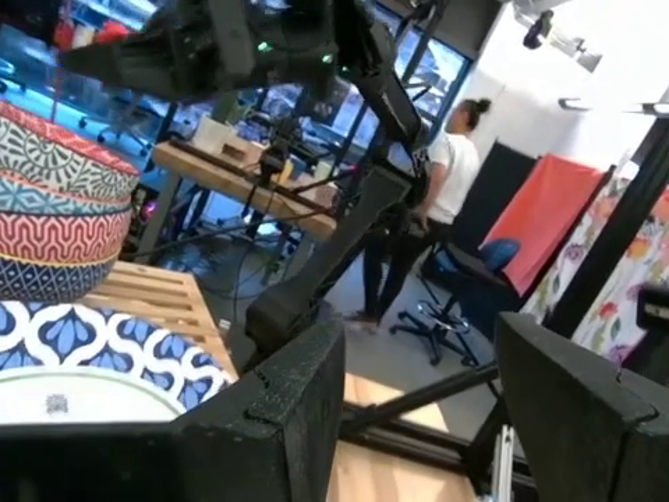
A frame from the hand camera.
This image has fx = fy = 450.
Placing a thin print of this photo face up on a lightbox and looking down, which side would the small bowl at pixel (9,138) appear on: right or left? left
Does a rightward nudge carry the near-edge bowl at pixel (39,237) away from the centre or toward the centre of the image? toward the centre
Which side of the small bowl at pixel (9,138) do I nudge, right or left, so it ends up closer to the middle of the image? left
